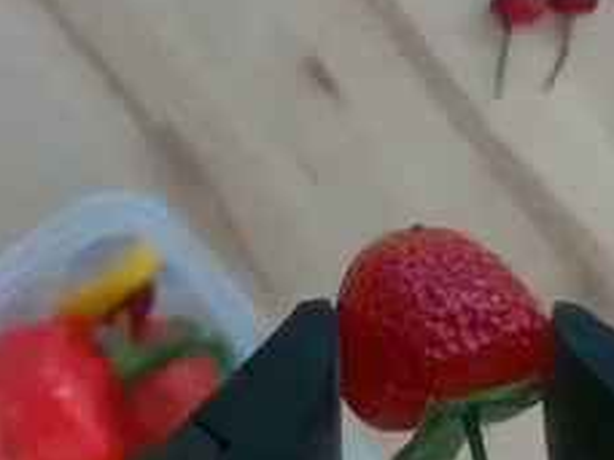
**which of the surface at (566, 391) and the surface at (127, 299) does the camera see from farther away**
surface at (127, 299)

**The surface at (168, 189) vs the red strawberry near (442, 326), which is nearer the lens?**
red strawberry near (442, 326)

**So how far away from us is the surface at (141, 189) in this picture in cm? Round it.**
34

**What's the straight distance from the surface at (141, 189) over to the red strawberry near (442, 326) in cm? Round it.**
26

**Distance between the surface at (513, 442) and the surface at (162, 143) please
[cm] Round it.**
18

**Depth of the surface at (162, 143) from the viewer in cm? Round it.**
35

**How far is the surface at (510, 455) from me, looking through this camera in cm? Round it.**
35

